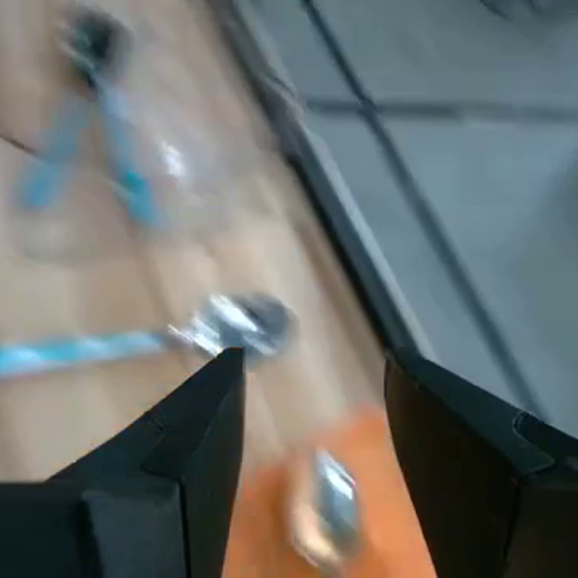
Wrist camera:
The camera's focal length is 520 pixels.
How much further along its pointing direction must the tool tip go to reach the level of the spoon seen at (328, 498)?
About 0.12 meters.
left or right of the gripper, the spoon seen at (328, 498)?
Right.
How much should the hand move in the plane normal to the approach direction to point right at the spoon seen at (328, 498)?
0.02 meters right, 0.15 meters down.
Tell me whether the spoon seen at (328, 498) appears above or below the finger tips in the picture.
Below.
